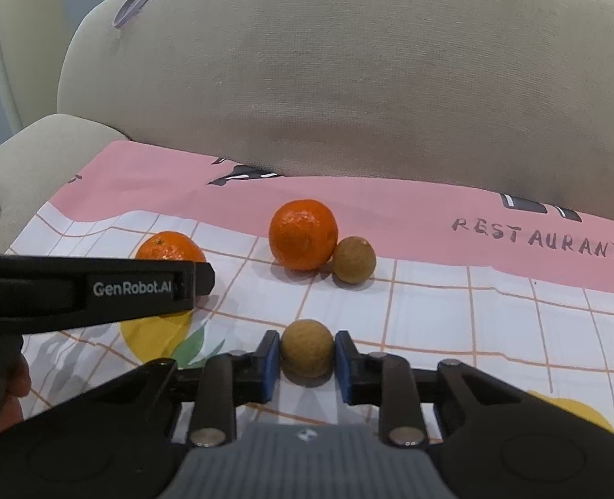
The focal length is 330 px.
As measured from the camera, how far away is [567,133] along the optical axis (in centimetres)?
24.0

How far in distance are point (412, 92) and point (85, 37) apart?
0.505 m

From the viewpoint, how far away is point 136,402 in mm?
63

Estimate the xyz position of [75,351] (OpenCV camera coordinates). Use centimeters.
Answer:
(-14.7, 6.4, 17.2)

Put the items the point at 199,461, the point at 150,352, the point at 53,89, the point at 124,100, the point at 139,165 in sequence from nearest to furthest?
the point at 199,461, the point at 150,352, the point at 139,165, the point at 124,100, the point at 53,89

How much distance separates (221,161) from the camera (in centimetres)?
35.6

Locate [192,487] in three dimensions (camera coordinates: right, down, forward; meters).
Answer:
(-0.017, 0.034, 0.038)

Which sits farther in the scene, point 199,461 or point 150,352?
point 150,352

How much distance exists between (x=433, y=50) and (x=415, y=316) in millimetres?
242

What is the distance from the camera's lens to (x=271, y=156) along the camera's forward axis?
348mm

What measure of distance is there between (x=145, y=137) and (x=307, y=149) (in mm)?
232

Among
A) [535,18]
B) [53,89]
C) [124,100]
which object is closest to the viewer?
[535,18]

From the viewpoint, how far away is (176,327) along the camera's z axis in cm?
18.5

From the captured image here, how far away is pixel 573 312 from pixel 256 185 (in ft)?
0.859

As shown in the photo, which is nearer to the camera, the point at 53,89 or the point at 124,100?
the point at 124,100

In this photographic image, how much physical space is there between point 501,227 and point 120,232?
1.011ft

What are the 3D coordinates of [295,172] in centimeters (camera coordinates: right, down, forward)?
(-1.2, -8.0, 34.8)

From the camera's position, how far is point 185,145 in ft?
1.247

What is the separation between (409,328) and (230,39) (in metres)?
0.337

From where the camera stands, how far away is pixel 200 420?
62mm

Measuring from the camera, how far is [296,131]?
0.329 m

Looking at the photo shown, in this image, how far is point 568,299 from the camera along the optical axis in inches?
7.01
